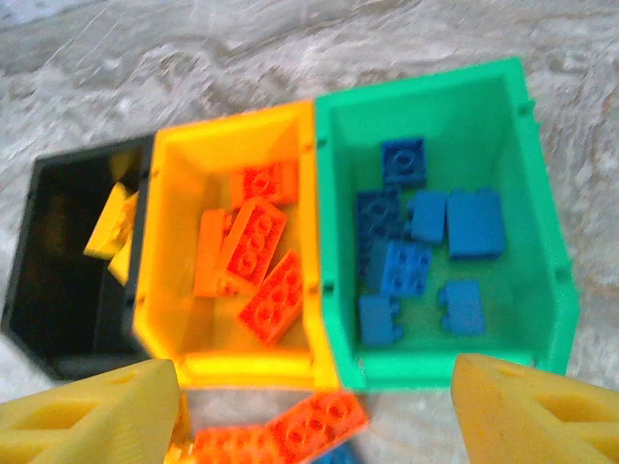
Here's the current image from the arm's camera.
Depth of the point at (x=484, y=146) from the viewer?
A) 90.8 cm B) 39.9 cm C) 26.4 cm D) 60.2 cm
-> C
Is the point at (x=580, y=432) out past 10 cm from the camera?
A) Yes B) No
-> B
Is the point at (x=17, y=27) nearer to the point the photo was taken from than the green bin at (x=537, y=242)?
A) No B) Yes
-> A
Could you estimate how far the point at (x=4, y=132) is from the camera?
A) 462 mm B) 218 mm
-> A
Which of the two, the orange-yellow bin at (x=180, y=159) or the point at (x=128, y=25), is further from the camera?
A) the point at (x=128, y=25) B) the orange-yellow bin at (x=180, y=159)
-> A
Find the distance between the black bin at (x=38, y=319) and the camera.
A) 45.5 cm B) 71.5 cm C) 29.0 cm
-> C
